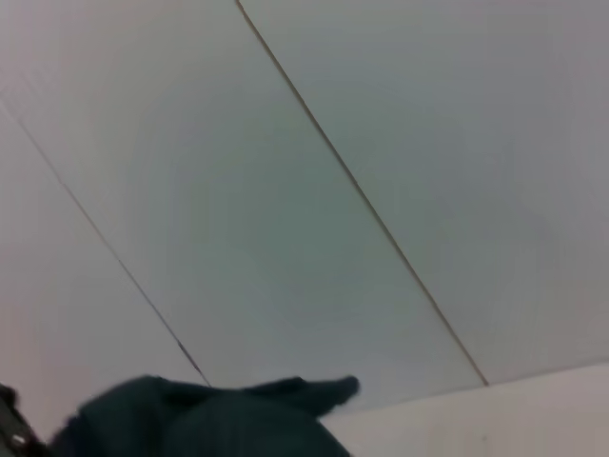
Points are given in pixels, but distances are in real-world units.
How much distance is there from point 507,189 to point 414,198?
0.072 meters

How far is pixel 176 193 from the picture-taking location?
1.975 feet

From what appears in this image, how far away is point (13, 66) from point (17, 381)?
650 mm

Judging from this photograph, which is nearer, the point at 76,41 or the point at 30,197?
the point at 76,41

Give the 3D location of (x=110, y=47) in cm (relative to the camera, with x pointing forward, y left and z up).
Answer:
(56.1, 19.3, 17.7)

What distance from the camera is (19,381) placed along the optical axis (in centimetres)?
105.8

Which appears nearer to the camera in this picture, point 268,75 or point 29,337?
point 268,75

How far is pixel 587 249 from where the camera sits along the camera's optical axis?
1.332 ft

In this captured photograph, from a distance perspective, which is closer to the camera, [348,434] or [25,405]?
[348,434]

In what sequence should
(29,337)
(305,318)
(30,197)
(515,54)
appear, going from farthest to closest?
1. (29,337)
2. (30,197)
3. (305,318)
4. (515,54)

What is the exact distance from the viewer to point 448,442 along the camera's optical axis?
1.601 ft

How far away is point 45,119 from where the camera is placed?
0.665 metres

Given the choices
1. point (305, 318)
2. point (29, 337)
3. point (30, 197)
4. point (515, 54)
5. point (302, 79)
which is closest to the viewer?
point (515, 54)

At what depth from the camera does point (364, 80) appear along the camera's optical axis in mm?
437

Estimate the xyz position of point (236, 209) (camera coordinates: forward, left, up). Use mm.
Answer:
(566, 73, 20)

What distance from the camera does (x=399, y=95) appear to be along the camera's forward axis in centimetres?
42.8

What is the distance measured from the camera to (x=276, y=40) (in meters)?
0.462

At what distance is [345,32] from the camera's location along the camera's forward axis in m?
0.429

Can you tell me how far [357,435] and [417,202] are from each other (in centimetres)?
26.5

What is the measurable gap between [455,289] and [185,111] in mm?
296

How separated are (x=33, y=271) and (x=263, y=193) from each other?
1.552ft

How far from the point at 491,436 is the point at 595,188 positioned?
21.0cm

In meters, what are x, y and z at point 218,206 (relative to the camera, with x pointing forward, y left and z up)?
(0.577, 0.093, 0.024)
